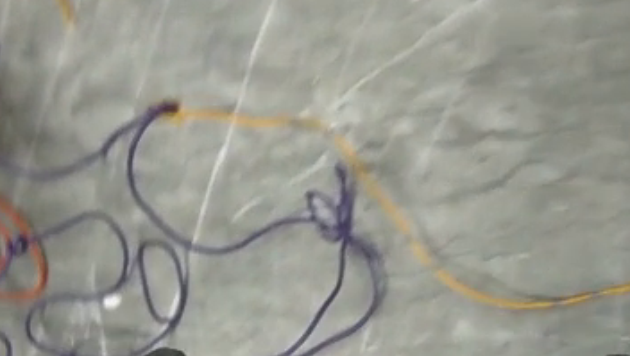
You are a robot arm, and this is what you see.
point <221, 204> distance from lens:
31 centimetres
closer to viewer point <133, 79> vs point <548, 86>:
point <548, 86>
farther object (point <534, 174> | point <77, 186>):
point <77, 186>
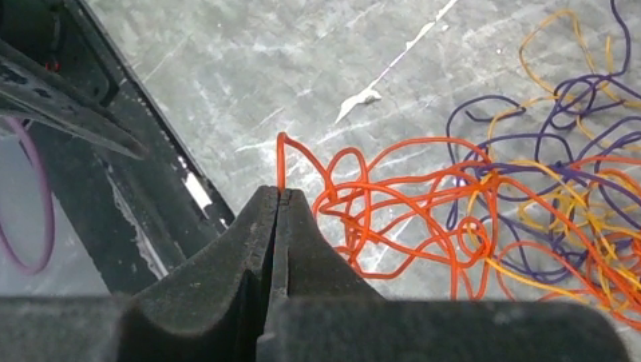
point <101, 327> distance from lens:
3 centimetres
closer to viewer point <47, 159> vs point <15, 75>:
point <15, 75>
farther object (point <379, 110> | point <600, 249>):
point <379, 110>
